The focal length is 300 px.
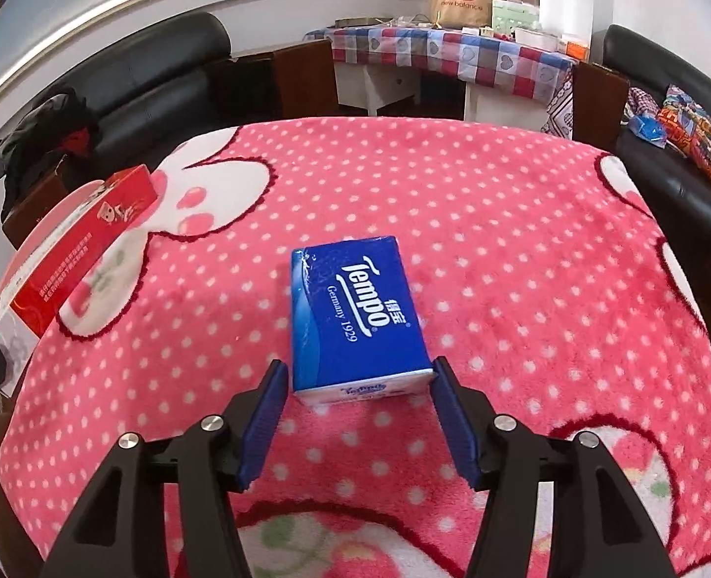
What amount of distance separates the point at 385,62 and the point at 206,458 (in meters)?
1.458

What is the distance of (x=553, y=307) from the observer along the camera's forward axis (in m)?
0.144

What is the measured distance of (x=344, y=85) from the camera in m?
1.341

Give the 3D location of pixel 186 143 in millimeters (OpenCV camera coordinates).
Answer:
(-209, -178, 301)

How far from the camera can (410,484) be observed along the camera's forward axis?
0.102m

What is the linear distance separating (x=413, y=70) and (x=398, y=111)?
28.3cm

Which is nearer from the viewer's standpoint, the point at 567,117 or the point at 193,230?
the point at 193,230

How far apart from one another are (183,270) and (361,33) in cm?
140.5

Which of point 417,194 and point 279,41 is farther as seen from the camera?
point 279,41

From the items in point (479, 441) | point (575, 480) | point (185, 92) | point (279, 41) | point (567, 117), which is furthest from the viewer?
point (279, 41)

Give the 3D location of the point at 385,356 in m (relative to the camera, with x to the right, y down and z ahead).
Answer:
(0.011, 0.025, 0.111)

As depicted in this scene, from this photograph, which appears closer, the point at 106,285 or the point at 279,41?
the point at 106,285

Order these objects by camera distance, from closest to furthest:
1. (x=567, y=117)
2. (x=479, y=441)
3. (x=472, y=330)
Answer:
(x=479, y=441), (x=472, y=330), (x=567, y=117)

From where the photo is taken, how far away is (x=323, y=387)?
106mm

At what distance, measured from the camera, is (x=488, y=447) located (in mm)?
68

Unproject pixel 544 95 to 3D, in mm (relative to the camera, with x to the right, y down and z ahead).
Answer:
(644, -658, 729)

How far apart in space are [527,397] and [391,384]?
67 millimetres

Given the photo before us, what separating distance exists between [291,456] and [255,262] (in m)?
0.118

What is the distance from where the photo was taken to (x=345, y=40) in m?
1.087

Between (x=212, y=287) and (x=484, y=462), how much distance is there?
171 mm

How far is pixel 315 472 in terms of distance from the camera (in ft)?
0.357

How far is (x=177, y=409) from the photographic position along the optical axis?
12.8 centimetres

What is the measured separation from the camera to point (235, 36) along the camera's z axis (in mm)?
967
